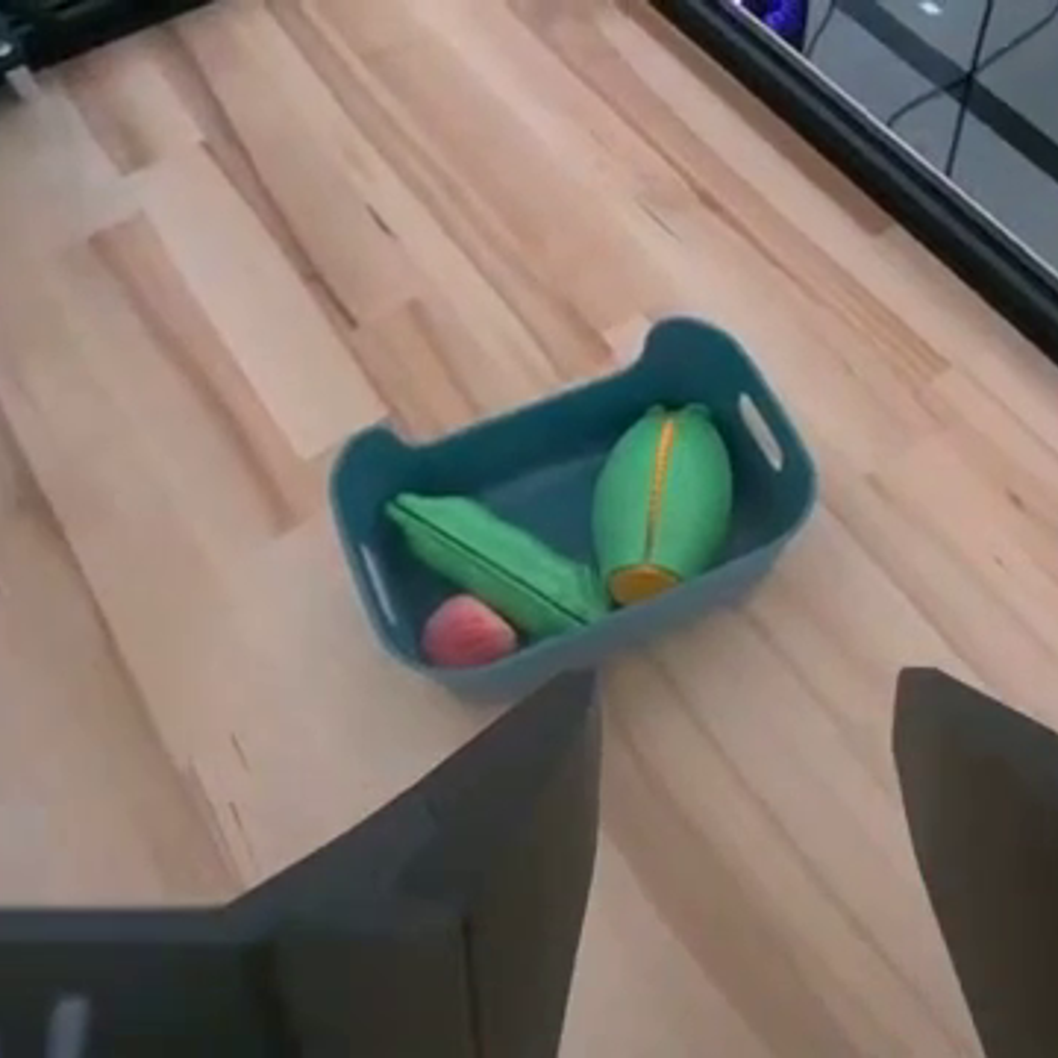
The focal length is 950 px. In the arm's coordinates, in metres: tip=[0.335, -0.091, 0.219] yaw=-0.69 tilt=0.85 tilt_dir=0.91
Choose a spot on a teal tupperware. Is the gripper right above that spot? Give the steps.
Teal tupperware: pixel (574, 501)
Spot straight below the gripper: (720, 925)
Offset right in the picture ≈ -0.057 m
Offset up in the picture ≈ 0.160 m
Picture right, in the arm's axes = (cos(yaw), sin(yaw)) = (cos(-0.69), sin(-0.69)) = (0.771, -0.637)
Picture up, in the arm's axes = (-sin(yaw), cos(yaw)) = (0.637, 0.771)
Move = offset right × picture right + offset up × picture up = -0.057 × (0.771, -0.637) + 0.160 × (0.637, 0.771) = (0.058, 0.160) m
New position = tip + move = (0.335, -0.091) + (0.058, 0.160) = (0.393, 0.069) m
Distance to move = √(0.058² + 0.160²) = 0.170 m
Lined up (within 0.02 m)? 0.170 ≥ 0.02, so no
